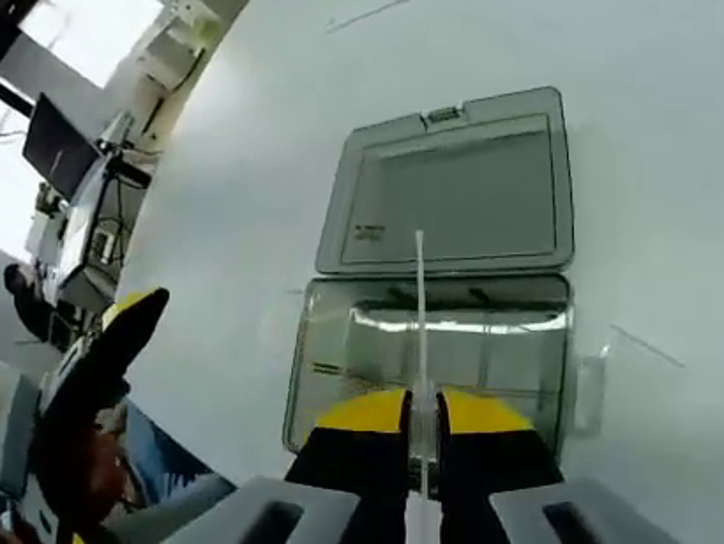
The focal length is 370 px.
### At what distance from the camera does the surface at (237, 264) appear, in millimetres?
approx. 391 millimetres

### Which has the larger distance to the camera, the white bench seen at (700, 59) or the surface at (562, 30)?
the surface at (562, 30)

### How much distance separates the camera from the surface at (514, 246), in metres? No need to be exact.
approx. 0.19 metres

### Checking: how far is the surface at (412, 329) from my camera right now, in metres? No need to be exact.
approx. 0.24 metres

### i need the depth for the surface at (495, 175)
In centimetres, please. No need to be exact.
approx. 21 centimetres

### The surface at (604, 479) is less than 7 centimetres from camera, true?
no

